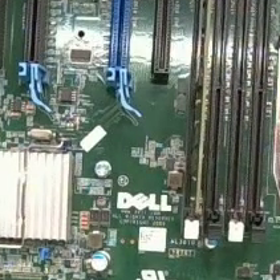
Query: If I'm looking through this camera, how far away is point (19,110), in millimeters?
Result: 259 millimeters
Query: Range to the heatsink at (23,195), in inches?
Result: 9.8 inches
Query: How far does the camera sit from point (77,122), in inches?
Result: 10.2 inches
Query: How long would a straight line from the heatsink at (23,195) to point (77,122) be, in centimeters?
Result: 4.4 centimeters
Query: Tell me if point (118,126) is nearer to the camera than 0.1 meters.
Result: No
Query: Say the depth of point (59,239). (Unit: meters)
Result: 0.246 meters
